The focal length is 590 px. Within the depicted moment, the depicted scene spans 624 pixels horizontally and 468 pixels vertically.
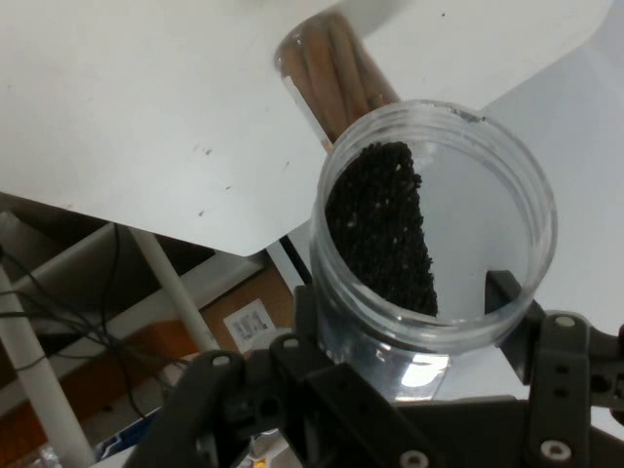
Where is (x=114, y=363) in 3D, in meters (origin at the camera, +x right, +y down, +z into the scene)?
(-0.443, 0.290, 1.329)

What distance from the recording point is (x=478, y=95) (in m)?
0.773

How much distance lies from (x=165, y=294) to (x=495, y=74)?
0.828 m

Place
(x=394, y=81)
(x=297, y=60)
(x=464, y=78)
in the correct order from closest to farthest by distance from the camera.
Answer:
(x=297, y=60)
(x=394, y=81)
(x=464, y=78)

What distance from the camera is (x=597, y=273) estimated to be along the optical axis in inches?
41.24

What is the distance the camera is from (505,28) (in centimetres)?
61.7

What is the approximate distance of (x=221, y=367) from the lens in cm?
13.5

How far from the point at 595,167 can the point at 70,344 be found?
1.143 metres

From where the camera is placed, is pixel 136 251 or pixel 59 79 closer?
pixel 59 79

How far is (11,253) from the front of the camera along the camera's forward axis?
4.733 feet

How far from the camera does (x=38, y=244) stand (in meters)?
1.504

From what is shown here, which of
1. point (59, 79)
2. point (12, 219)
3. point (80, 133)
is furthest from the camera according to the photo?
point (12, 219)

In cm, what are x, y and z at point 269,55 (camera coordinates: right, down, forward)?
(-3.0, -12.5, 41.2)

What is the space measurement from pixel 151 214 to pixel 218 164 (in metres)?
0.082

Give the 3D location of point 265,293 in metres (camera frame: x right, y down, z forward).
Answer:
(-0.112, 0.143, 1.393)

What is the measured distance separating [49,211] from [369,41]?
121.9 cm

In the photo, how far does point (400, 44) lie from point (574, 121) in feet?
2.226

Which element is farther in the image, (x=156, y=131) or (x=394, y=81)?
(x=394, y=81)

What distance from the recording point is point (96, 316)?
137.1cm

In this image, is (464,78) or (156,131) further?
(464,78)

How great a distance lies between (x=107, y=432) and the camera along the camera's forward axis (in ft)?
4.379

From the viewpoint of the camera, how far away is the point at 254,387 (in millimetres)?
135

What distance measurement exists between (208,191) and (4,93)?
0.273m
